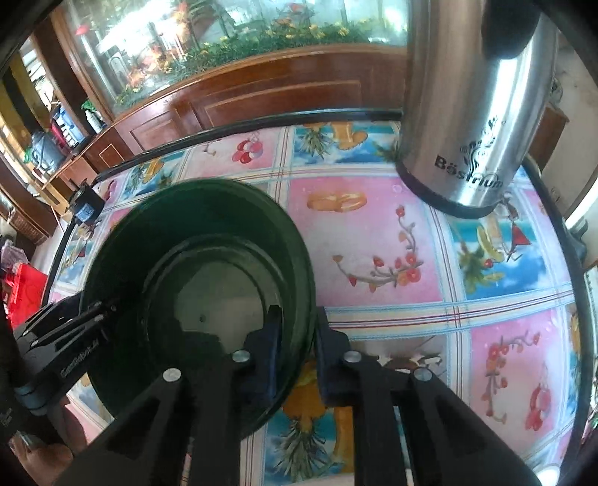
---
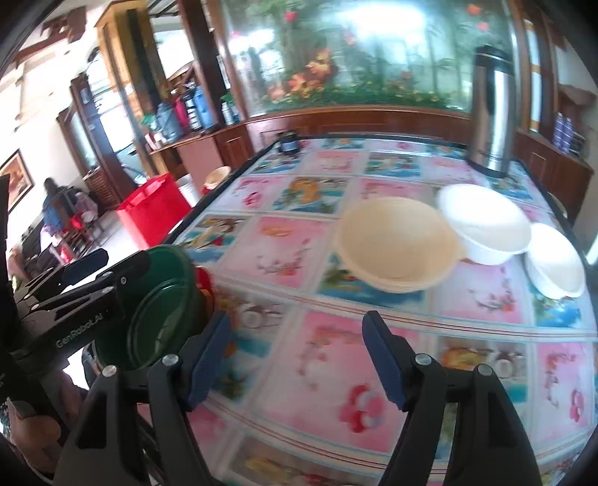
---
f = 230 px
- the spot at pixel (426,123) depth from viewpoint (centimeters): 95.3
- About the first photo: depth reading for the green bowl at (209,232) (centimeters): 18.5
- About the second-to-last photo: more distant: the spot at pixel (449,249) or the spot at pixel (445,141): spot at pixel (449,249)
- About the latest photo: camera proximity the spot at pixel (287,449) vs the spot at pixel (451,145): spot at pixel (287,449)
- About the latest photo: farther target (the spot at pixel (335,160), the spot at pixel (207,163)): spot at pixel (207,163)
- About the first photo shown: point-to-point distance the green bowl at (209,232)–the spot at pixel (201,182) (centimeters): 4.6
